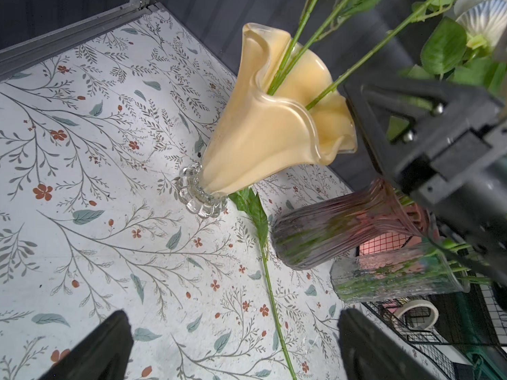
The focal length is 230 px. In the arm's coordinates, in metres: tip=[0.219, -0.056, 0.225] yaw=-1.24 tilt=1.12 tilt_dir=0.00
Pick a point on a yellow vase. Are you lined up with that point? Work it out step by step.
Yellow vase: pixel (270, 136)
Going straight down, the gripper lands at: (124, 332)
Error right in the picture ~ 0.056 m
Error up in the picture ~ 0.141 m
Picture right, in the arm's axes = (cos(yaw), sin(yaw)) = (cos(-1.24), sin(-1.24)) = (0.325, -0.946)
Picture up, in the arm's axes = (-sin(yaw), cos(yaw)) = (0.946, 0.325)
Move = error right * picture right + error up * picture up = 0.056 * (0.325, -0.946) + 0.141 * (0.946, 0.325) = (0.152, -0.007) m
Target = tip + move = (0.219, -0.056) + (0.152, -0.007) = (0.371, -0.063) m
Length of the move = sqrt(0.152**2 + (-0.007)**2) = 0.152 m
Lined up (within 0.02 m)? 0.152 >= 0.02, so no
